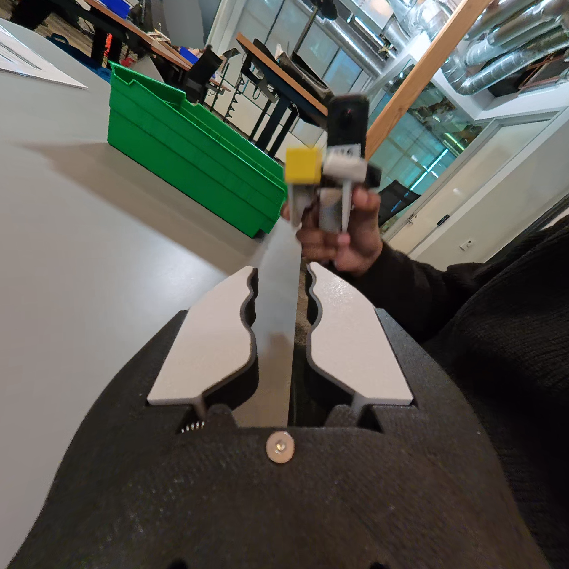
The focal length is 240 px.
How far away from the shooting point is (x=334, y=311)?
0.300 ft

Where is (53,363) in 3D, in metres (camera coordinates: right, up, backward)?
(-0.137, -0.047, -0.141)

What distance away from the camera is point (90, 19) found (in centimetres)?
172.1

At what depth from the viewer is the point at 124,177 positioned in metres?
0.329

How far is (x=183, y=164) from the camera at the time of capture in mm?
368

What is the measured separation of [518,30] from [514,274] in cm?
315.6

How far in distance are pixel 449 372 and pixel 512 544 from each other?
0.274 m

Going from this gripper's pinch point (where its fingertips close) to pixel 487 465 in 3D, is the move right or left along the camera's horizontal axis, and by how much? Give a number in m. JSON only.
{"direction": "right", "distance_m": 0.044}

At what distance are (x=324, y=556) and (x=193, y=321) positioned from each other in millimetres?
71

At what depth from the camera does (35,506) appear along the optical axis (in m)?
0.103

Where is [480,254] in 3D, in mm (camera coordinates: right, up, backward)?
(2235, 346, -2722)

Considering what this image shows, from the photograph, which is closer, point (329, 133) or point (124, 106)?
point (329, 133)

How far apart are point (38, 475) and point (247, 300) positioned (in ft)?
0.418

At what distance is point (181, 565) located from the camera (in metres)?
0.038

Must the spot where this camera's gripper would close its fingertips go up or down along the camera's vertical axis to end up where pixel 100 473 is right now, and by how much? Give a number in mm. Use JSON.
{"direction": "down", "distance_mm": 49}

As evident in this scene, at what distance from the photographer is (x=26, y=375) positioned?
0.429ft

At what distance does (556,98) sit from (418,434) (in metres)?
3.935

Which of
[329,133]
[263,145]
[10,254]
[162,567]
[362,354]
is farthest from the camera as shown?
[263,145]

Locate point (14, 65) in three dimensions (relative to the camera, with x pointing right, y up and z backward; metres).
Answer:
(-0.419, 0.338, -0.370)

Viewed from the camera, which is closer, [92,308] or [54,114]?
[92,308]

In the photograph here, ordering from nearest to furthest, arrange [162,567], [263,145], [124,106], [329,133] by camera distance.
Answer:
1. [162,567]
2. [329,133]
3. [124,106]
4. [263,145]

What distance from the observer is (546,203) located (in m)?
2.413

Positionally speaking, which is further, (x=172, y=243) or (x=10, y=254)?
(x=172, y=243)

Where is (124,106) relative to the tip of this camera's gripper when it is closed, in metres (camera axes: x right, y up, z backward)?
(-0.223, 0.239, -0.190)

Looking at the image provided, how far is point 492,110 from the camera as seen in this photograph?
3136 millimetres

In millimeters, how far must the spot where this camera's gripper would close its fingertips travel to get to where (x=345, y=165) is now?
95

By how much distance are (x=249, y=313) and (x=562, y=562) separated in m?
0.240
